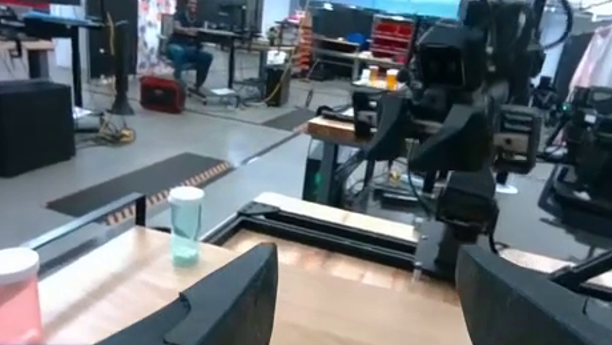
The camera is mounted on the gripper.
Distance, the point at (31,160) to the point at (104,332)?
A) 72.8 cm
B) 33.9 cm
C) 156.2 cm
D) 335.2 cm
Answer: D)
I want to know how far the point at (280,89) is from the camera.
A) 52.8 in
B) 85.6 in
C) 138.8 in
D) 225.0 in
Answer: D)
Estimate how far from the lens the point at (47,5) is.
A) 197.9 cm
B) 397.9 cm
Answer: B)
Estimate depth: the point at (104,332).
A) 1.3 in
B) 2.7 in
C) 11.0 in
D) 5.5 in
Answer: C)
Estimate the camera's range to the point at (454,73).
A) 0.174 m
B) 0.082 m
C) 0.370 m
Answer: C)
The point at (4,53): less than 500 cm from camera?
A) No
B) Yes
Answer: B)
